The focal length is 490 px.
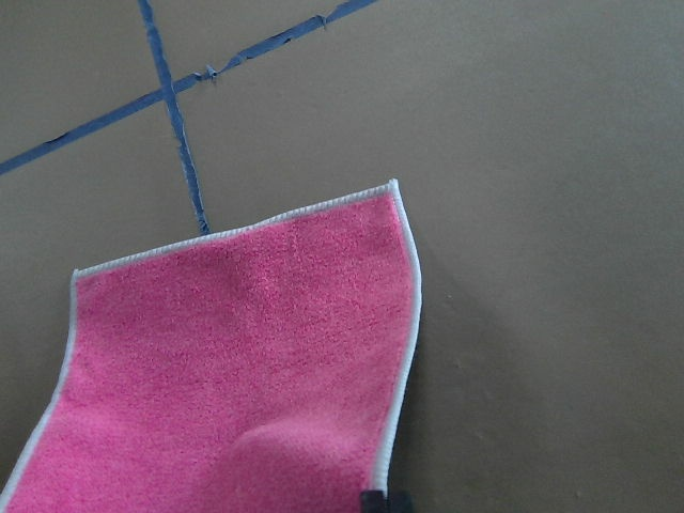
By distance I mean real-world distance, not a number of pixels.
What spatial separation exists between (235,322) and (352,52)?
203 millimetres

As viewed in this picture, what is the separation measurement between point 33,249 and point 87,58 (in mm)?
160

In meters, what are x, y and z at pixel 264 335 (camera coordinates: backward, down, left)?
(-0.317, 0.051, 0.051)

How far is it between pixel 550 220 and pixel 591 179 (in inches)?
1.37

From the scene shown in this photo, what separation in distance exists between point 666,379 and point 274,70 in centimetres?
31.7

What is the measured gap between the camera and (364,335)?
302 millimetres

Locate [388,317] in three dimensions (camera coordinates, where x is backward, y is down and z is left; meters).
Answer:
(-0.301, 0.038, -0.027)

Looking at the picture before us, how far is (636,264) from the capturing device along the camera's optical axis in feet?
0.927

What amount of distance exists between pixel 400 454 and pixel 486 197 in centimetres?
16.4

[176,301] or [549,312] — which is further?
[176,301]

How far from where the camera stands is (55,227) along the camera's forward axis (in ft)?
1.233

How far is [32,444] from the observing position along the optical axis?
0.341 meters

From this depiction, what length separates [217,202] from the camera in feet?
1.139

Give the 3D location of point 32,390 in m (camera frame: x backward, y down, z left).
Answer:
(-0.353, 0.097, 0.223)

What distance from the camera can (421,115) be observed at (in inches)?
12.90

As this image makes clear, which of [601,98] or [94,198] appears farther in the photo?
[94,198]

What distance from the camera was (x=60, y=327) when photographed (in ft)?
1.174

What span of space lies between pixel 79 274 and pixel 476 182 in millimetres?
287

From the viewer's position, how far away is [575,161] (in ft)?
0.986

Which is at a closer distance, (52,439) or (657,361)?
(657,361)

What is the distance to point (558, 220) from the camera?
0.296m

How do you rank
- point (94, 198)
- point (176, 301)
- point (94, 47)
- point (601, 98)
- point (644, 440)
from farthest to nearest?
point (94, 47) > point (94, 198) > point (176, 301) > point (601, 98) > point (644, 440)

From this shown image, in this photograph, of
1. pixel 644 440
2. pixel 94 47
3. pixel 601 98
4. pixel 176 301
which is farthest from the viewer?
pixel 94 47
